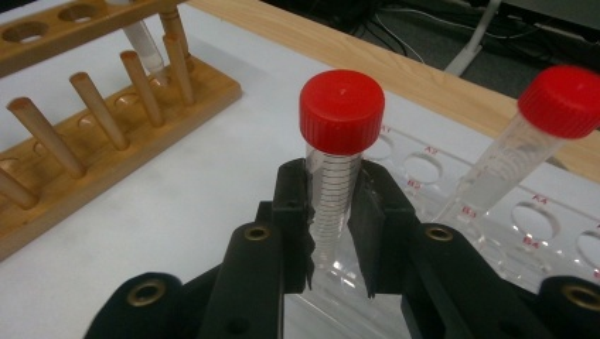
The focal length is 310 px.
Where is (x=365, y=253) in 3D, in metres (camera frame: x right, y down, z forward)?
(0.018, 0.023, 0.085)

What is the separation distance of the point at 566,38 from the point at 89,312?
2.120 meters

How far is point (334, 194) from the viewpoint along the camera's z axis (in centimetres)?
8.6

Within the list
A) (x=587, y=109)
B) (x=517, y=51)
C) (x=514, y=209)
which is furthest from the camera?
(x=517, y=51)

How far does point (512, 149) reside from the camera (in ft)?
0.338

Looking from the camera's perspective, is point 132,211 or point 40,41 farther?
point 132,211

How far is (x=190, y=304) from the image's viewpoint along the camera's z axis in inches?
2.49

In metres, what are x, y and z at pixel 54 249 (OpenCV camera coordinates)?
(-0.147, 0.048, 0.184)

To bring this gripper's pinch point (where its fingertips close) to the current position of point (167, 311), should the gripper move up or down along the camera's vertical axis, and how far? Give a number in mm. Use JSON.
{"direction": "down", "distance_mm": 18}

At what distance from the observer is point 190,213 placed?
201 millimetres

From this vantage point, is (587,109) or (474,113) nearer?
(587,109)

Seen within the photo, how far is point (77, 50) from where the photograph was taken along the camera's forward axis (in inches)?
12.22

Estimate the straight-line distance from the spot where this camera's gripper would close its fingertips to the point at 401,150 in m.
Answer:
0.055

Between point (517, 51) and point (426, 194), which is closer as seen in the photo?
point (426, 194)

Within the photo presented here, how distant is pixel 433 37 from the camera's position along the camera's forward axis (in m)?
1.546

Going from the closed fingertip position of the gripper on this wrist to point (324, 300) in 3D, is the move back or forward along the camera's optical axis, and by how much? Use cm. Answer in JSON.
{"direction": "forward", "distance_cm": 5.6}

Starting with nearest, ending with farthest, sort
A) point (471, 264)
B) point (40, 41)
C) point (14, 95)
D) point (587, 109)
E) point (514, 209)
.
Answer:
point (471, 264) < point (587, 109) < point (514, 209) < point (40, 41) < point (14, 95)

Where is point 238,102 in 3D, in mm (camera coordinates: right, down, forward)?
(-53, -58, 268)

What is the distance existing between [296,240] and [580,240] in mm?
121

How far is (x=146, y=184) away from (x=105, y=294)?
0.243 feet

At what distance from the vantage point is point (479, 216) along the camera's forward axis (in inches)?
4.93

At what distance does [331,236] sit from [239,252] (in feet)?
0.129

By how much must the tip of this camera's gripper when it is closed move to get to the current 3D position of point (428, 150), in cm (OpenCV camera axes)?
(5.3, -1.5, 3.6)

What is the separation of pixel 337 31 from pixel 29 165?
33.7 centimetres

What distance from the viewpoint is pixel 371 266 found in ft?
0.265

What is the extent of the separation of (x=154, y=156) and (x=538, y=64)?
1.770 m

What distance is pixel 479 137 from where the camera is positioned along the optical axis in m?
0.252
